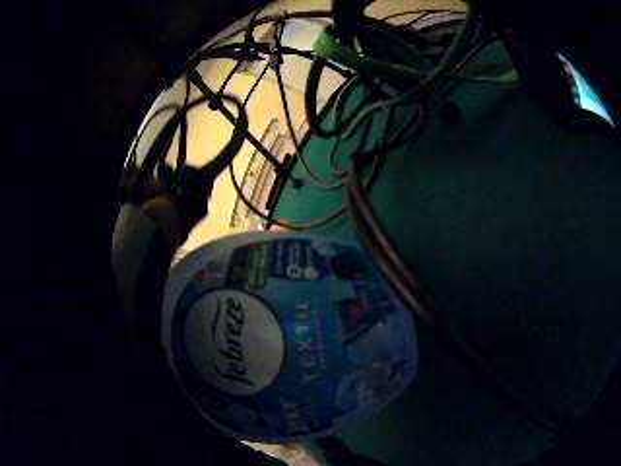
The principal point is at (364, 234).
Which is the far one, point <457, 301> or point <445, 169>? point <445, 169>
Give the range difference of point <449, 181> relative to point <490, 232>. In inches, please. Just the number. 1.0
Give the depth of point <453, 228> relative to the camera. In inches, please. Just the number. 3.4
how far point <488, 181> from point <449, 181>
In inches, please. Just the number. 1.1
